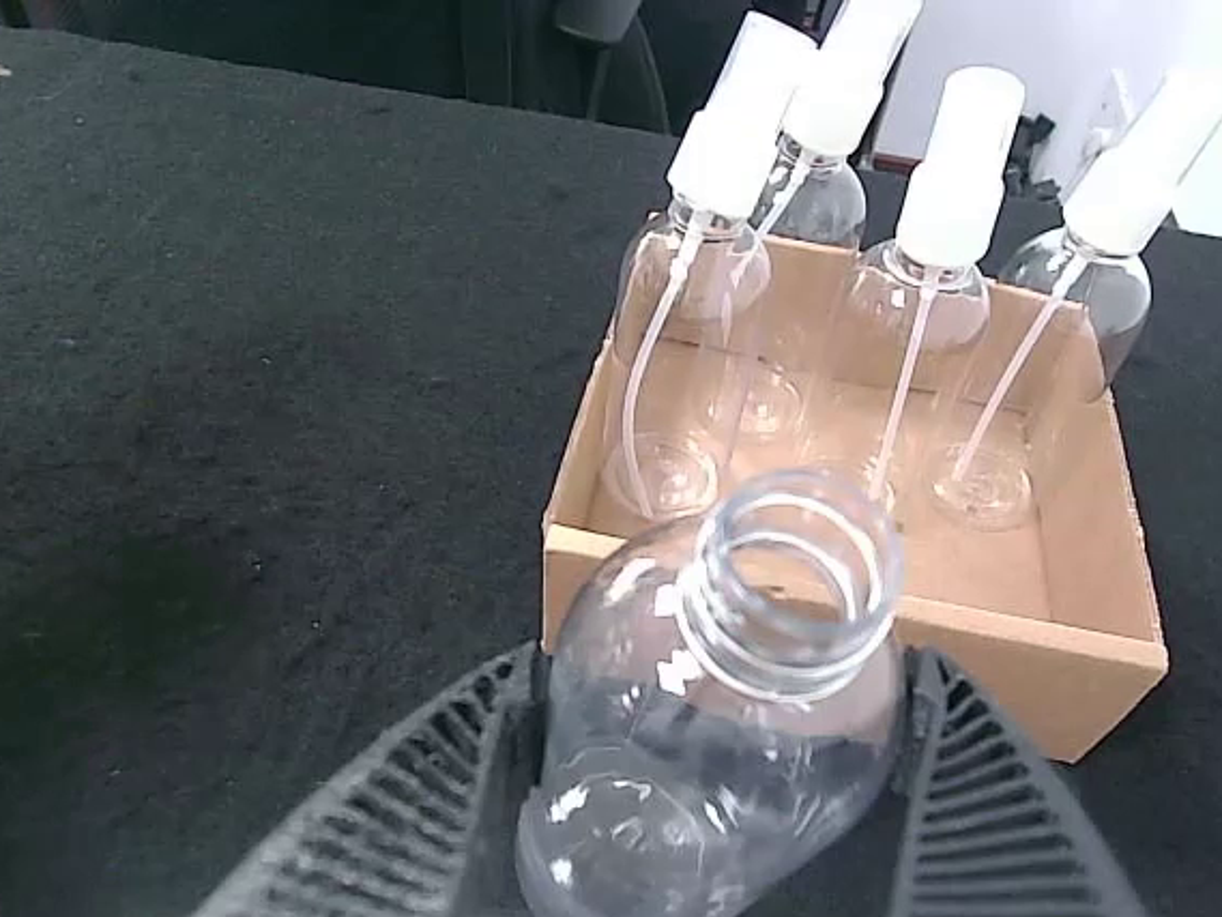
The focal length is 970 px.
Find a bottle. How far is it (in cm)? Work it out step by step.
Pixel: (722, 714)
Edge pixels: (550, 683), (892, 755)
Span in the image = sqrt((892 - 550)^2 + (755 - 683)^2) = 349 px
Actual span: about 4.3 cm
Depth = focal length * actual span / span in the image = 970 * 4.3 / 349 = 12.0 cm
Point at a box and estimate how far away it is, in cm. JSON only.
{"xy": [1085, 653], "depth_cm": 23.7}
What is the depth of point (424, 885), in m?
0.092
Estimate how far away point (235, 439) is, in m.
0.309
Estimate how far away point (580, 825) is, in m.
0.127
